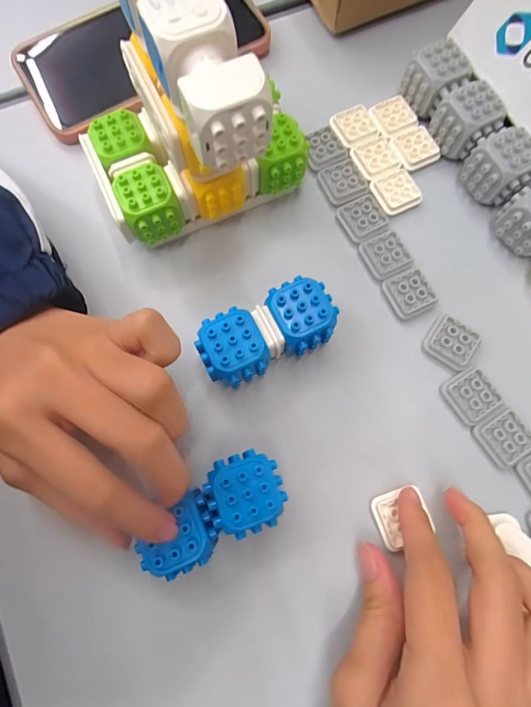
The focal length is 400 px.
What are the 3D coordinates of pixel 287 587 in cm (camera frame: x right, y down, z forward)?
(1.2, 12.3, 21.1)

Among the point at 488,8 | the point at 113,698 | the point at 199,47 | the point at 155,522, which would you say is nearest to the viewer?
the point at 199,47

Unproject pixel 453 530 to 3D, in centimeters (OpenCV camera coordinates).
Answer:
(10.1, 9.5, 21.5)

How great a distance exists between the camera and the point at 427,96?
26.3 cm

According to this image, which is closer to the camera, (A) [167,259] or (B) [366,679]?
(B) [366,679]

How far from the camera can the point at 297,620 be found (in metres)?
0.20

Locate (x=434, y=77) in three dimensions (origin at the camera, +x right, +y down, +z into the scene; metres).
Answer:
(0.106, -0.173, 0.253)

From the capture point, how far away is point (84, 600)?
0.682ft

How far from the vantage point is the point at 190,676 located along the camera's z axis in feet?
0.66

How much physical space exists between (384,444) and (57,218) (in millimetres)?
248

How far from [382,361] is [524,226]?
115 millimetres

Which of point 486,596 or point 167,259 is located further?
point 167,259

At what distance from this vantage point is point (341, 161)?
10.37 inches

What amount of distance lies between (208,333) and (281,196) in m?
0.12

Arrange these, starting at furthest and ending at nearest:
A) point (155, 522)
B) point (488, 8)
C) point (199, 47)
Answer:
point (488, 8), point (155, 522), point (199, 47)

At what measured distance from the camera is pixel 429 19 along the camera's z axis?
316mm

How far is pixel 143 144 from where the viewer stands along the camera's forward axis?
0.746ft

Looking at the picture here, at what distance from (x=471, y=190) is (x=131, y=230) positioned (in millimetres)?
214

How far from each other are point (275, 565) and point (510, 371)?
178 mm

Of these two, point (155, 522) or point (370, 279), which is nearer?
point (155, 522)

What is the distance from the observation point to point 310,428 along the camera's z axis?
0.23 meters

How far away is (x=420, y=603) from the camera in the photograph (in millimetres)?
158

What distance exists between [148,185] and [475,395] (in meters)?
0.21
